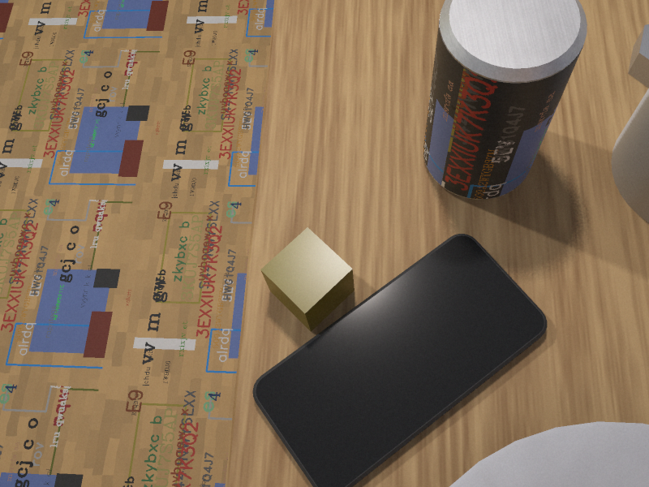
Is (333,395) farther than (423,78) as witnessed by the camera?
No

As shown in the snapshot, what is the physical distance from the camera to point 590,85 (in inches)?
16.77

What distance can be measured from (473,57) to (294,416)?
0.199m

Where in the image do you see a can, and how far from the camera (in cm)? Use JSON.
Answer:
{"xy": [497, 89], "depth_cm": 29.8}

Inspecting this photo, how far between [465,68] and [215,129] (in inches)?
36.96

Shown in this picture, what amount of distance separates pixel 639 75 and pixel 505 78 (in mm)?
180

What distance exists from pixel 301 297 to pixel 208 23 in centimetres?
106.5

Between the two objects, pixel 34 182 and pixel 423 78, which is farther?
pixel 34 182

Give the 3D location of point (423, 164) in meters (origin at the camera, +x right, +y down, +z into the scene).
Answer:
(0.061, -0.049, 0.412)

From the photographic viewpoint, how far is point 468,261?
37.6 centimetres

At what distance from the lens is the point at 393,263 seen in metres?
0.388

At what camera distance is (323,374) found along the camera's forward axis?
35.7 centimetres

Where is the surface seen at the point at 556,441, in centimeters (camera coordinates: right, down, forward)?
(11.4, 9.8, 32.7)

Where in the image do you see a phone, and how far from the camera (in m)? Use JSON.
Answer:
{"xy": [397, 362], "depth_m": 0.357}

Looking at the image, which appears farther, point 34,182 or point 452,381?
point 34,182

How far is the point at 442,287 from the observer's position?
37.2 centimetres

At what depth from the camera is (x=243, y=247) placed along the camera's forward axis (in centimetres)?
109.7

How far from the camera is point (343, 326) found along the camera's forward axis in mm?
367

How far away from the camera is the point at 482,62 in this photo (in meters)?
0.292
